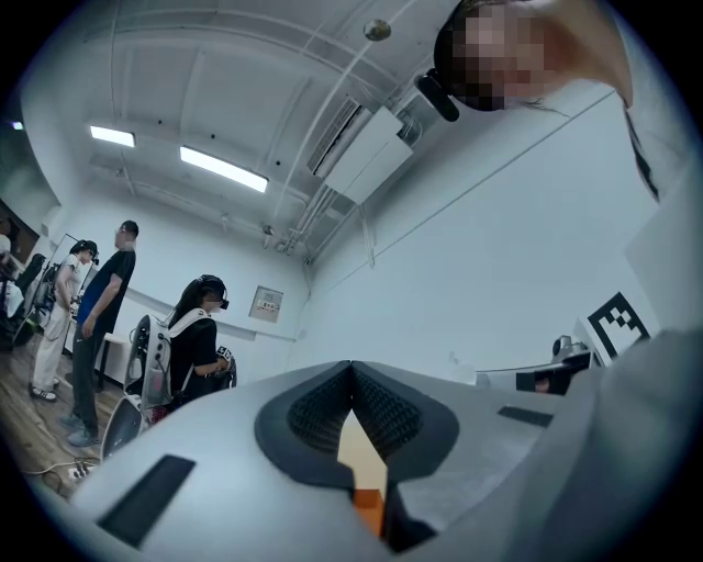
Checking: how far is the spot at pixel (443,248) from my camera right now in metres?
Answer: Roughly 1.03 metres.
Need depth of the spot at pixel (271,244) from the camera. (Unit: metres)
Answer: Roughly 2.92 metres.
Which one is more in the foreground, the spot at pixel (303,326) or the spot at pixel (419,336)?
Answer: The spot at pixel (419,336).
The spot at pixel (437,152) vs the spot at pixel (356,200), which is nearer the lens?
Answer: The spot at pixel (437,152).
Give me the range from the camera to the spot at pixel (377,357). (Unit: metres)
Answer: Roughly 1.19 metres.
